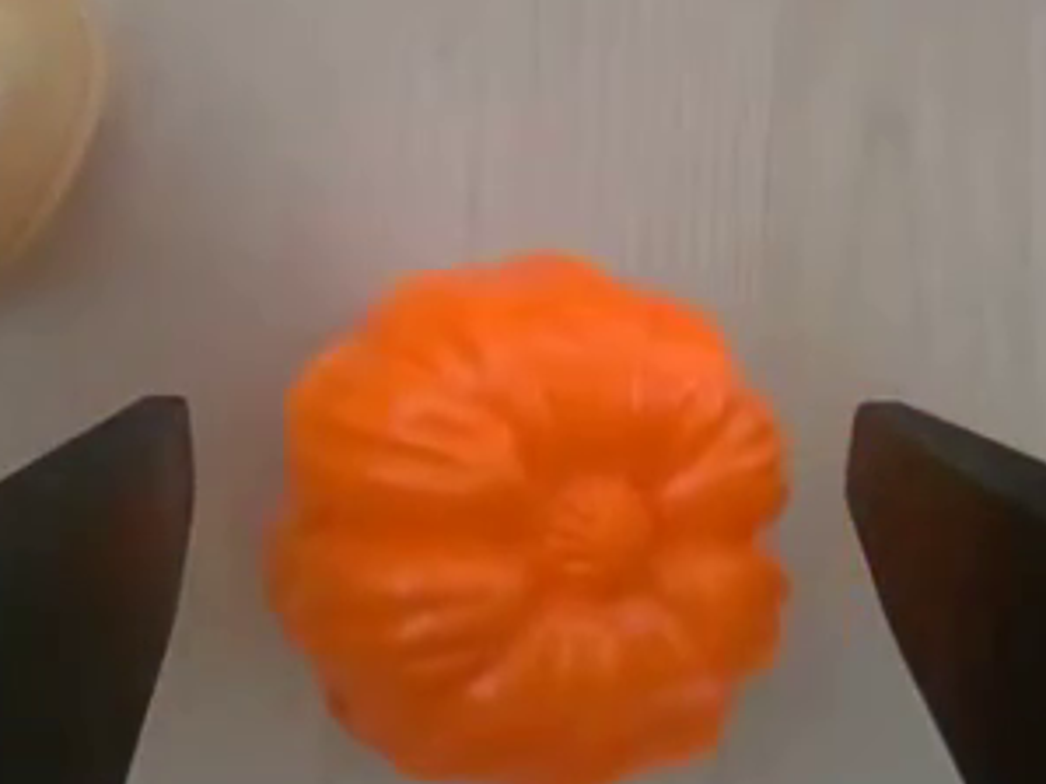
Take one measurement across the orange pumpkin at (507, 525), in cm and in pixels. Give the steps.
Actual size: about 4.3 cm
Edge pixels: (291, 501), (764, 555)
Apparent size = sqrt((764 - 291)^2 + (555 - 501)^2) = 476 px
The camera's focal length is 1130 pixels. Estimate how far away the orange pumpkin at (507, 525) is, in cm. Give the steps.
Distance from the camera = focal length * actual size / apparent size = 1130 * 4.3 / 476 = 10.2 cm
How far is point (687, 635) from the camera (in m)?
0.099
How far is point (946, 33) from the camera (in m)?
0.150
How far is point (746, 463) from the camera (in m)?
0.101
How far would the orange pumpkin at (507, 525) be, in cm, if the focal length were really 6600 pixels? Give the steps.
Distance from the camera = focal length * actual size / apparent size = 6600 * 4.3 / 476 = 59.6 cm
